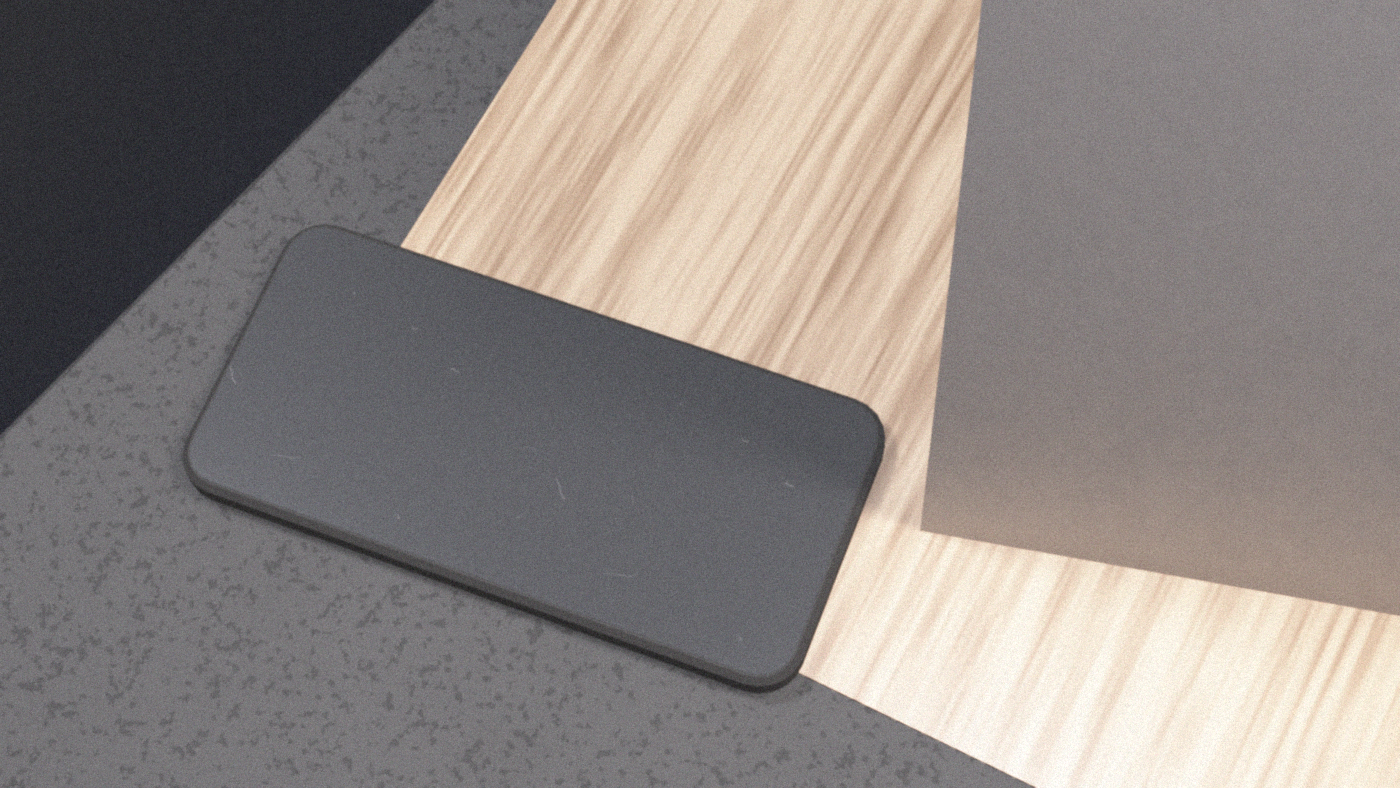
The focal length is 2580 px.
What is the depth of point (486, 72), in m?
0.63
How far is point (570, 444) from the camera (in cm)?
57.5
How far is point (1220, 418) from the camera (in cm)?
49.0
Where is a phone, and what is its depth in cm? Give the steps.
Pixel: (540, 456)
Edge pixels: (236, 342), (843, 560)
Apparent span = √((843 - 236)² + (560 - 342)²) = 645 px
True span ≈ 14.7 cm
Depth = focal length × true span / apparent span = 2580 × 14.7 / 645 = 58.8 cm
